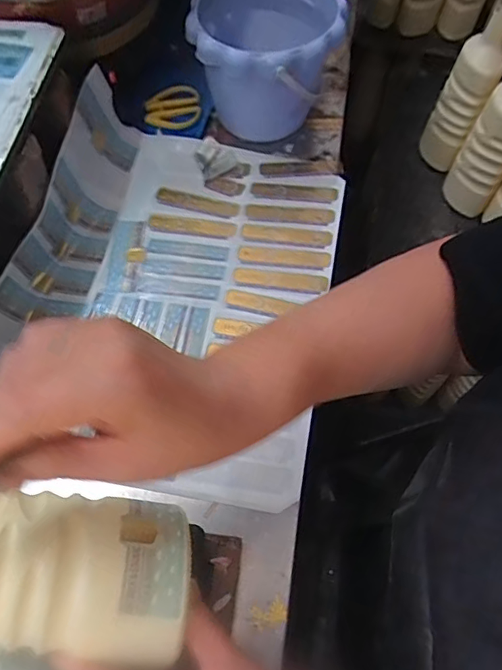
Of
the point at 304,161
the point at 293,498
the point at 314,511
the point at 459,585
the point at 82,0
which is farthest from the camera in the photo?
the point at 304,161

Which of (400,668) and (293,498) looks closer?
(400,668)

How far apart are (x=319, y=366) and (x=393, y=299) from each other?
3.21 inches

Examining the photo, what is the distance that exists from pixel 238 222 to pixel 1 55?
261 mm

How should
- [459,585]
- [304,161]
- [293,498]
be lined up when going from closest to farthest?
[459,585]
[293,498]
[304,161]

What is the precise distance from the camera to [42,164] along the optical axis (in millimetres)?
498

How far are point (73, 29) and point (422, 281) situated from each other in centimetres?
45.0

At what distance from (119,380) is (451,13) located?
139.8cm

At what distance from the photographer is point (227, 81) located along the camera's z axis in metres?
0.577

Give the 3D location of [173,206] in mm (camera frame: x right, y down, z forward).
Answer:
(-87, -135, 599)

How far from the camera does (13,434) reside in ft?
0.651

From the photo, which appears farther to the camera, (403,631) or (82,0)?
(82,0)

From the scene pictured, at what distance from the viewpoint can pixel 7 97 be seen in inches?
18.74

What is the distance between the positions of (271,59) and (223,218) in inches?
5.89

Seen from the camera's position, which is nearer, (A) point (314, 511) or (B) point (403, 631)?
(B) point (403, 631)

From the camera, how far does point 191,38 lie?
1.874 feet

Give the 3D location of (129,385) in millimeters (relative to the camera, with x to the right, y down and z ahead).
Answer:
(-50, 22, 210)

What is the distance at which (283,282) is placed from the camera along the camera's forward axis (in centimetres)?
54.3

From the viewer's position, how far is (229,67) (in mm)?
553

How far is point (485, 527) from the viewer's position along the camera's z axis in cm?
26.0

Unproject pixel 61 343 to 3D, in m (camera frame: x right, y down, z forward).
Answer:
(-0.083, 0.005, 0.226)

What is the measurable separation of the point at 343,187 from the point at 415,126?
0.646 meters

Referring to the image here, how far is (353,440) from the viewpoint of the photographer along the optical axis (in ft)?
1.815
